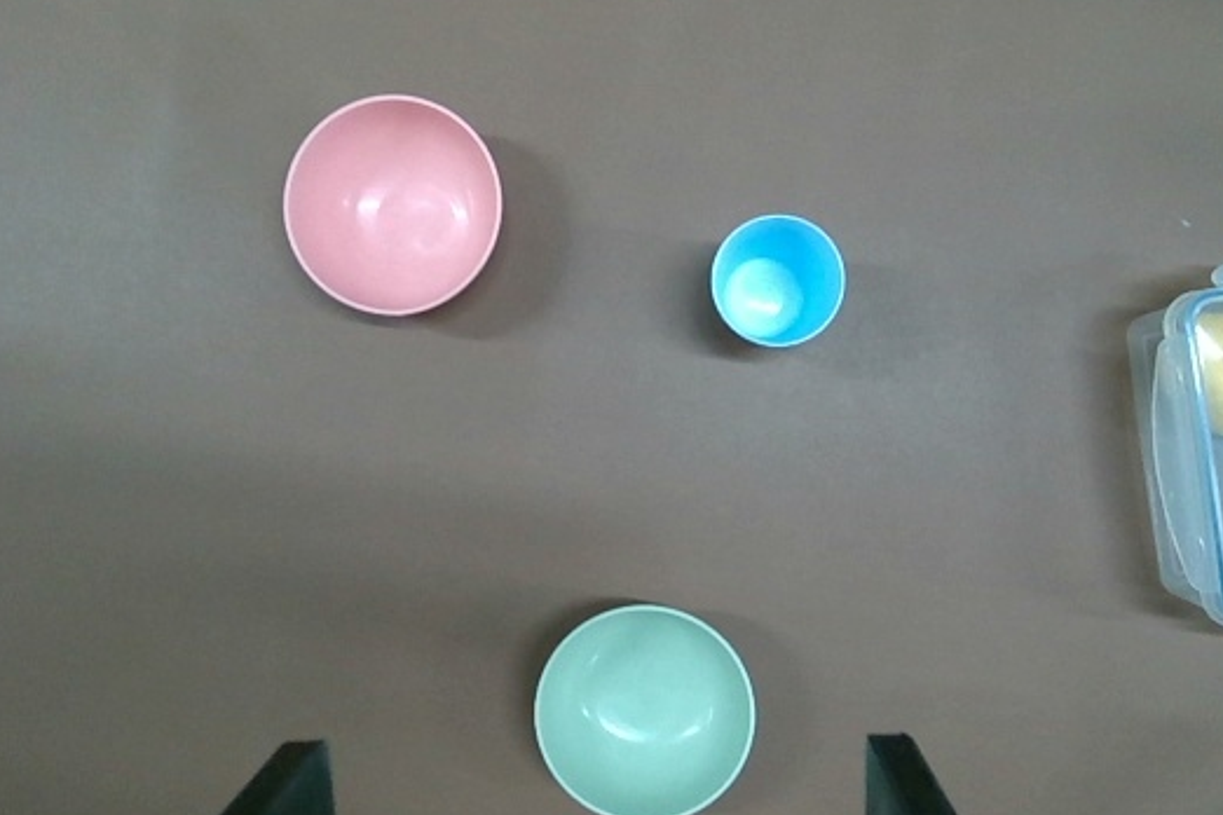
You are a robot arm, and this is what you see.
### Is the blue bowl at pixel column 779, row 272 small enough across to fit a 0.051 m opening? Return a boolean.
false

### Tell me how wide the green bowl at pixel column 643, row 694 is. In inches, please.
approximately 5.4 in

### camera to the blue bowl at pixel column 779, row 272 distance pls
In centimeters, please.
approximately 58.9 cm

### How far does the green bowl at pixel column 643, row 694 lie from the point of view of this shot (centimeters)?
approximately 59.6 cm

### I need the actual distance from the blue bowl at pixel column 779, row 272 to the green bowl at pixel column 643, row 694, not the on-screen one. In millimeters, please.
approximately 290 mm

